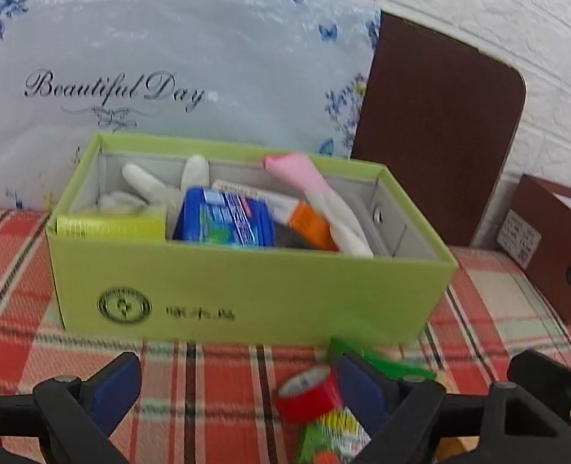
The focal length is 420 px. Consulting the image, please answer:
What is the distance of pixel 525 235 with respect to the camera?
0.484 m

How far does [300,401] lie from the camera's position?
230 millimetres

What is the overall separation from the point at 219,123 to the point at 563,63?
45.5 cm

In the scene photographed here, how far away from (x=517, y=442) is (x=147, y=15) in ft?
1.237

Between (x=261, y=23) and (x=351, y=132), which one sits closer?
(x=261, y=23)

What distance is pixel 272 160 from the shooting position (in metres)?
0.337

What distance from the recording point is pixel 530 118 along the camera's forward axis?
470mm

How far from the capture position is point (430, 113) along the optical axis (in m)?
0.418

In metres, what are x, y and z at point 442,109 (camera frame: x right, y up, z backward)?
(0.171, 0.132, -0.418)

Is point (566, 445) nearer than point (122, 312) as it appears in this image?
Yes

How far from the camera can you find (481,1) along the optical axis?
1.251 ft

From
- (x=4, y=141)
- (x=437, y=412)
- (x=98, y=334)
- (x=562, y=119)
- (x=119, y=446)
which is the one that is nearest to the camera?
(x=437, y=412)

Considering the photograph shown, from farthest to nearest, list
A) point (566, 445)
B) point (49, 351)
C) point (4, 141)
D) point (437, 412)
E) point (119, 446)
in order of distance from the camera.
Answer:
point (4, 141) → point (49, 351) → point (119, 446) → point (437, 412) → point (566, 445)

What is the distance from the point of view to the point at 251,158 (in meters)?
0.377

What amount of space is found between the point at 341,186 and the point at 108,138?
223 mm

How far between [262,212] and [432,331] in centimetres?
19.4

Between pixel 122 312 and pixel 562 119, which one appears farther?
pixel 562 119

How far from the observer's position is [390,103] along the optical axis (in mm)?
406

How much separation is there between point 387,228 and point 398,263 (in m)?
0.123

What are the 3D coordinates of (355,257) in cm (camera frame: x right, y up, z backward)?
(4.4, -1.6, -26.0)

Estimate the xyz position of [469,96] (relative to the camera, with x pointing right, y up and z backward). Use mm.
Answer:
(205, 150, -416)

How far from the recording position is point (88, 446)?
6.3 centimetres

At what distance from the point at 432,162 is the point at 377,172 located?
0.286 ft
